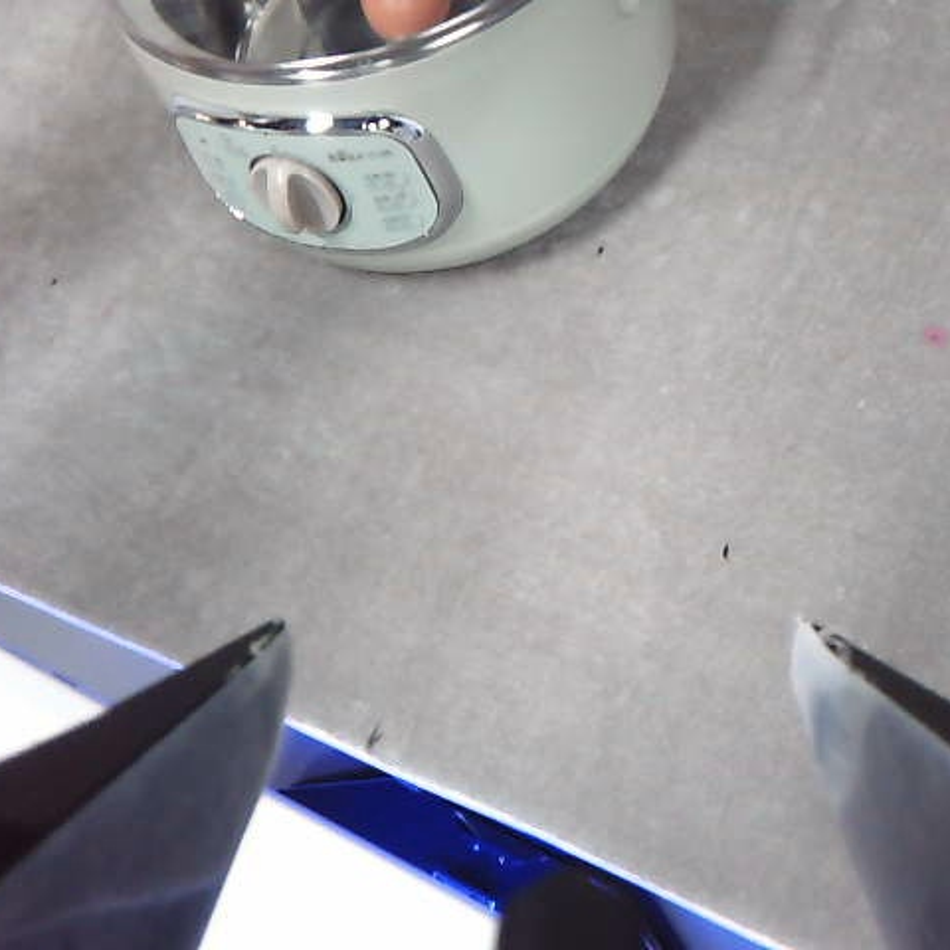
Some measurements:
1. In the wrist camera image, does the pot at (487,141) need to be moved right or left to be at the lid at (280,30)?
Left.
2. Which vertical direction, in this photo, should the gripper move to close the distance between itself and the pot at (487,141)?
Up.
